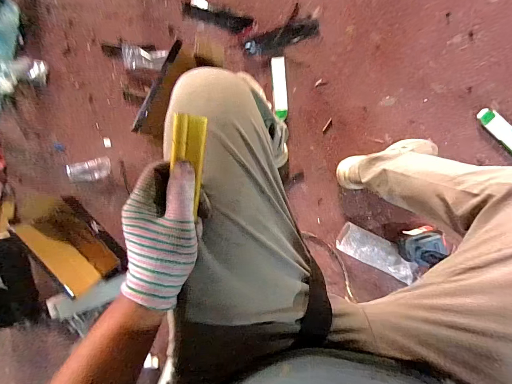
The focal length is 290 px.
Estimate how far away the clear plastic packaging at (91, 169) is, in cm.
88.0
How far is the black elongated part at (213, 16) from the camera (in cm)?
83.5
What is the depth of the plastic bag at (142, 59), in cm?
84.8
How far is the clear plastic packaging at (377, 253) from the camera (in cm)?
87.3
